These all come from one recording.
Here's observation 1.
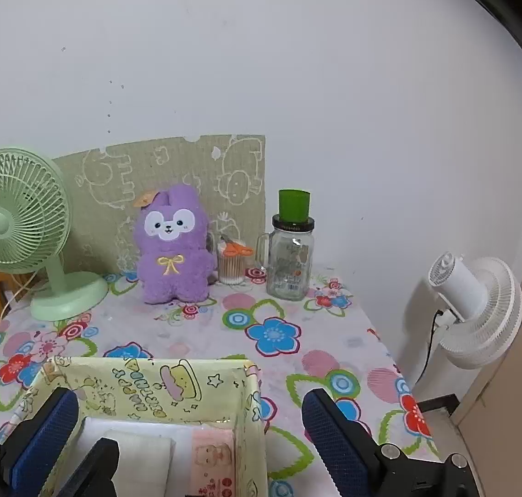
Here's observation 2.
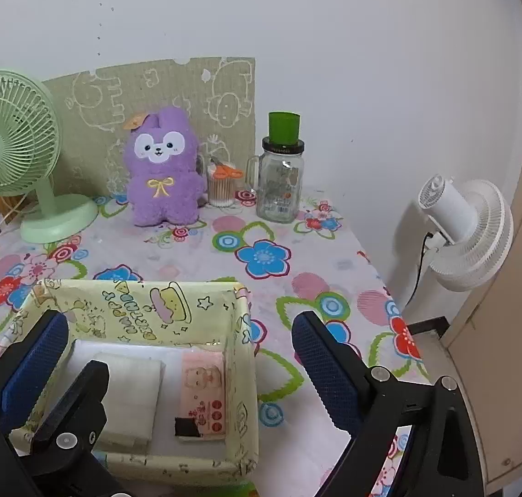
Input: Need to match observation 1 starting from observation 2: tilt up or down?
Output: Up
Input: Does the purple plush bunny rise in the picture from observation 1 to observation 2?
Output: Yes
